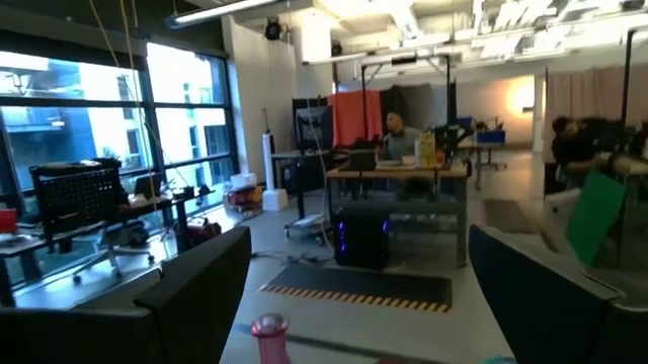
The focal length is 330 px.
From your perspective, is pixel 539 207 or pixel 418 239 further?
pixel 539 207

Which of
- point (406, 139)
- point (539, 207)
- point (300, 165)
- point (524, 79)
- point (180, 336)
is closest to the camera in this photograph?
point (180, 336)

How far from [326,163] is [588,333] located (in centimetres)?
337.2

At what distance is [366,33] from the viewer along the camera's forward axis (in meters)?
5.64

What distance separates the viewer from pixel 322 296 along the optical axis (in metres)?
2.52

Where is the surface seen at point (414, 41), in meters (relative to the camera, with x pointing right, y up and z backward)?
(1.376, 2.303, -5.363)

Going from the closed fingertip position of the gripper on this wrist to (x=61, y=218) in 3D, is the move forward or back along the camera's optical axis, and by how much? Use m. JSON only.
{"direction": "forward", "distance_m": 1.743}

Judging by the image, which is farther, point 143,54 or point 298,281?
point 143,54

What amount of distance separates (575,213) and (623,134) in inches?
31.80

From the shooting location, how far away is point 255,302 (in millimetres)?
2501

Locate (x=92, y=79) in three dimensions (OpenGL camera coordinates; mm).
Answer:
(-2577, 1110, -3503)

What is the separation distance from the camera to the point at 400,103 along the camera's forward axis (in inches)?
164.94

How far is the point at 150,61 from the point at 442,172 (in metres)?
3.77

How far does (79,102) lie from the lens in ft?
11.15

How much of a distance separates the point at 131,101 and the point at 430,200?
359.2 centimetres

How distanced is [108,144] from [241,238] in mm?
4370

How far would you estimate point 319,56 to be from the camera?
5.63 m

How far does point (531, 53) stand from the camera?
4.95m

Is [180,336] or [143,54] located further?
[143,54]

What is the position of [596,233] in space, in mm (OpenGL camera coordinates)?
(2149, -415, -2620)

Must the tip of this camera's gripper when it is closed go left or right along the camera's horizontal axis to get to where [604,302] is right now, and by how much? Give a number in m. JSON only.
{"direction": "right", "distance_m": 0.040}

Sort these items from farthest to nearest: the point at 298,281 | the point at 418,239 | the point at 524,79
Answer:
the point at 524,79 > the point at 418,239 > the point at 298,281

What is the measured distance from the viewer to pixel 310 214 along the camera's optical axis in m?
4.09

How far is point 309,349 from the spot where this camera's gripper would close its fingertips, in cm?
209.3

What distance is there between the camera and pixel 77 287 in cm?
287.5

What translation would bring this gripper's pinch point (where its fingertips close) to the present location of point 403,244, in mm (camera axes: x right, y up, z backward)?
(733, -620, -3245)

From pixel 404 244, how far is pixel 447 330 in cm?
136.9
